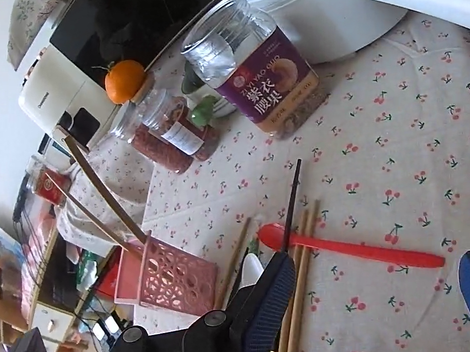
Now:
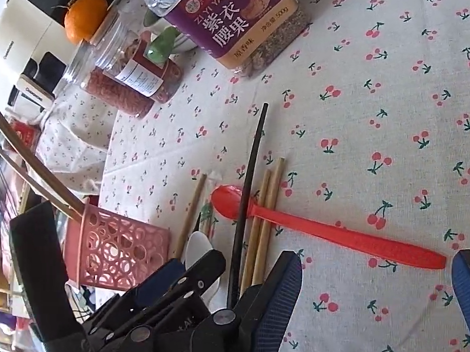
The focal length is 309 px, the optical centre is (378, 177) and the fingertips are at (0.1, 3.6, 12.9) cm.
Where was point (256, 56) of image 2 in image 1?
[288, 121]
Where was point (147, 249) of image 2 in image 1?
[199, 279]
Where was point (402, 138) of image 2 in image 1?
[406, 177]
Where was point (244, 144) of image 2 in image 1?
[283, 192]
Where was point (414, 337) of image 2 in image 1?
[426, 320]
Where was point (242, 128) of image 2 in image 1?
[280, 180]
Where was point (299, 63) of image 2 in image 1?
[323, 127]
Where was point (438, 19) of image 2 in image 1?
[428, 85]
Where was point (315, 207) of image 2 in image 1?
[344, 234]
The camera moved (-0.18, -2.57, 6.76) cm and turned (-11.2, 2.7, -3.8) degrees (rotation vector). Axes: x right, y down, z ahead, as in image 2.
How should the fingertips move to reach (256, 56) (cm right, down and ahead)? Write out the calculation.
Same point in image 1: (288, 121)
Lens distortion: too large to triangulate
Estimated depth ≈ 25.1 cm
Right of the camera ≈ -11.2 cm
Down from the camera ≈ -11.2 cm
From the fingertips = (right, down, depth) − fingertips = (-11.2, -11.2, 25.1) − (0.1, 3.6, 12.9) = (-11.3, -14.8, 12.2) cm
Would the fingertips close on that exact spot? no
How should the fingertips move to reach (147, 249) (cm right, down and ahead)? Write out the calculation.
Same point in image 1: (199, 279)
Lens distortion: noticeable, but triangulation still works here
Without the rotation = (199, 279) rotated by (11.2, -2.7, 3.8) degrees = (182, 205)
Parallax in y = 205 − 249 = -44 px
Pixels from centre = 205 − 177 = 28 px
Depth = (focal length × move down − pixels from centre × move ahead) / parallax = (309 × (-2.57) − 28 × 6.76) / (-44) = (-794.13 − 189.28) / (-44) = -983.41 / (-44) = 22.4 cm
Right of the camera ≈ -21.7 cm
Down from the camera ≈ 6.7 cm
From the fingertips = (right, down, depth) − fingertips = (-21.7, 6.7, 22.4) − (0.1, 3.6, 12.9) = (-21.8, 3.1, 9.5) cm
Would the fingertips close on that exact spot? no
